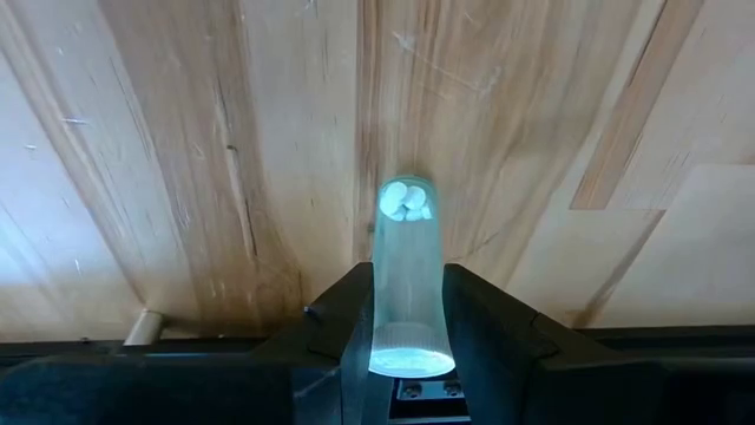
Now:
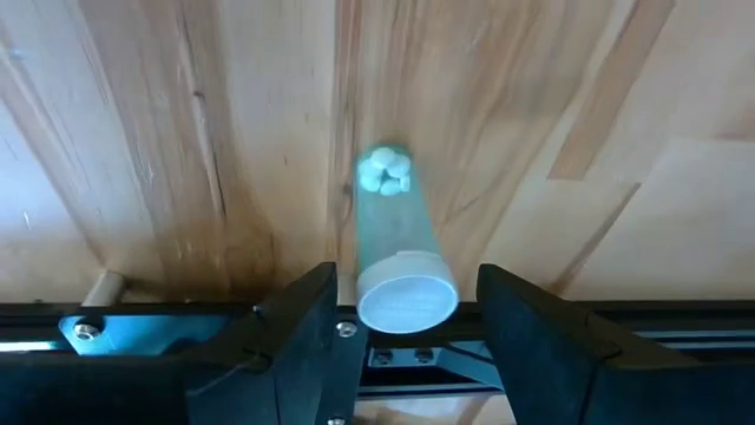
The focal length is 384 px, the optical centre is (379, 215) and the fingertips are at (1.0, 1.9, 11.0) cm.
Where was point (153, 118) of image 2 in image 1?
[191, 170]
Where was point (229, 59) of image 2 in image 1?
[259, 116]
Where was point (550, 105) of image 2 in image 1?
[567, 140]
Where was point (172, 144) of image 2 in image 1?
[208, 192]
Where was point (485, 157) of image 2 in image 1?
[505, 191]
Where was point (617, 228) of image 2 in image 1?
[645, 253]
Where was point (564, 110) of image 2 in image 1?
[582, 144]
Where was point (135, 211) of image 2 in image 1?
[173, 254]
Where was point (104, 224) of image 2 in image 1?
[145, 267]
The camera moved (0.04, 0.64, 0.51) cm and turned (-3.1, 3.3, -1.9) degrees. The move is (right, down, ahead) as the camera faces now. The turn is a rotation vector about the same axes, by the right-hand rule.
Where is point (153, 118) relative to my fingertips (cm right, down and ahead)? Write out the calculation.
Same point in image 1: (191, 170)
Lens distortion: small
With the camera's turn undone = (191, 170) rotated by (3.1, -3.3, 1.9) degrees = (163, 140)
Parallax in y = 140 - 118 = 22 px
Pixels from centre = 140 - 215 = -75 px
Depth = (focal length * move down - pixels from centre * move ahead) / parallax = (384 * 0.64 - (-75) * 0.51) / 22 = (245.76 - (-38.25)) / 22 = 284.01 / 22 = 12.9 cm
Right of the camera = (x - centre x) * depth / focal length = (153 - 379) * 12.9 / 384 = -7.6 cm
Down from the camera = (y - centre y) * depth / focal length = (118 - 215) * 12.9 / 384 = -3.3 cm
Offset = (right, down, depth) - fingertips = (-7.6, -3.3, 12.9) - (1.0, 1.9, 11.0) = (-8.6, -5.2, 1.9) cm
Is that point where the fingertips would close? no
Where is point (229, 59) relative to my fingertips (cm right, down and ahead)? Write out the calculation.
Same point in image 1: (259, 116)
Lens distortion: small
With the camera's turn undone = (259, 116) rotated by (3.1, -3.3, 1.9) degrees = (236, 87)
Parallax in y = 87 - 59 = 28 px
Pixels from centre = 87 - 215 = -128 px
Depth = (focal length * move down - pixels from centre * move ahead) / parallax = (384 * 0.64 - (-128) * 0.51) / 28 = (245.76 - (-65.28)) / 28 = 311.04 / 28 = 11.1 cm
Right of the camera = (x - centre x) * depth / focal length = (229 - 379) * 11.1 / 384 = -4.3 cm
Down from the camera = (y - centre y) * depth / focal length = (59 - 215) * 11.1 / 384 = -4.5 cm
Offset = (right, down, depth) - fingertips = (-4.3, -4.5, 11.1) - (1.0, 1.9, 11.0) = (-5.3, -6.4, 0.1) cm
Is that point where the fingertips would close? no
